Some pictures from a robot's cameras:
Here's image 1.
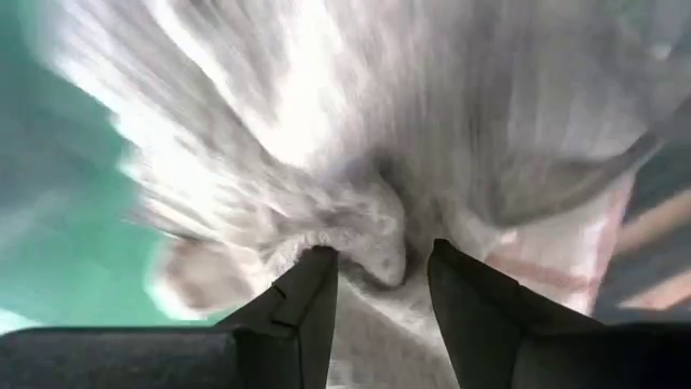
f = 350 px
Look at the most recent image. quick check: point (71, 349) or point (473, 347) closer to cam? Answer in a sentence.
Of point (71, 349) and point (473, 347), the one in front from the camera's view is point (71, 349).

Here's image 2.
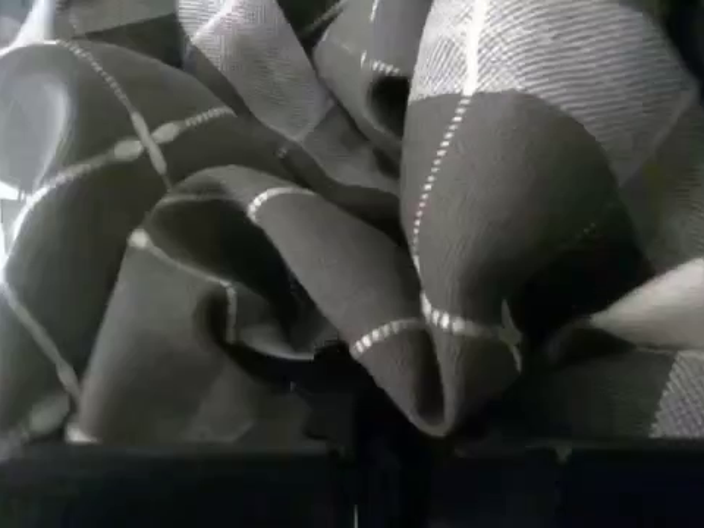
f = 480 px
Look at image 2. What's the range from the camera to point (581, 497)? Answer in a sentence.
The camera is separated from point (581, 497) by 3.7 centimetres.

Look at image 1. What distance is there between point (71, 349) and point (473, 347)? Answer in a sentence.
A string stretched from point (71, 349) to point (473, 347) would measure 7.0 centimetres.

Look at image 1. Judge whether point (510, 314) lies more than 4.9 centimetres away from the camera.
yes

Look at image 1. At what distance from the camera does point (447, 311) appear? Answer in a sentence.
The estimated depth of point (447, 311) from the camera is 8.9 centimetres.

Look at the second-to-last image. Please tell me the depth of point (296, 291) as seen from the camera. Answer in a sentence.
Seen from the camera, point (296, 291) lies at a depth of 7.1 centimetres.

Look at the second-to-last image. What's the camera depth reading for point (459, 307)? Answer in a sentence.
The distance between the lens and point (459, 307) is 8.1 centimetres.

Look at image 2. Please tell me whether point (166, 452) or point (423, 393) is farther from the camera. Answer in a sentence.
As for point (166, 452) and point (423, 393), the farther away is point (423, 393).

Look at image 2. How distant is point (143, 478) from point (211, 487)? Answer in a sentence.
The 3D distance between point (211, 487) and point (143, 478) comes to 0.5 centimetres.

